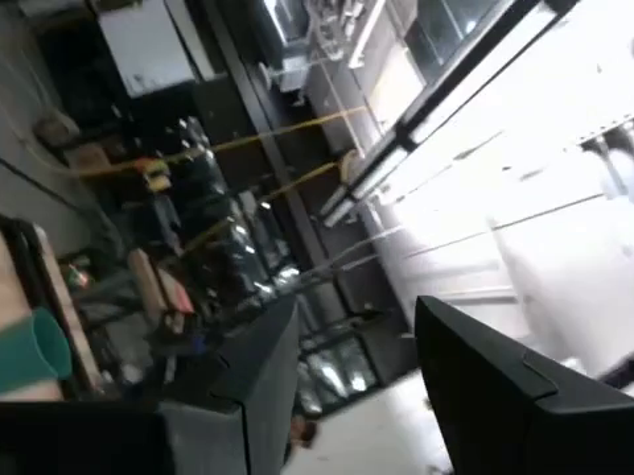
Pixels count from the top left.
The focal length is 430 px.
> How far is pixel column 83, row 234 from pixel column 322, row 67? I need it in metres. Tell me briefly.
approx 3.08 m
> How far away from the viewer does pixel column 322, row 67 sit? I need it in metres. Answer in a sentence.
I'd estimate 4.78 m.
> At what distance from the camera does pixel column 613, row 166 appear? I need it in metres. Answer in a sentence.
It's about 2.01 m away.
> Pixel column 385, row 252 is how far from the camera? I need it in metres. Tell me briefly.
Around 5.04 m.
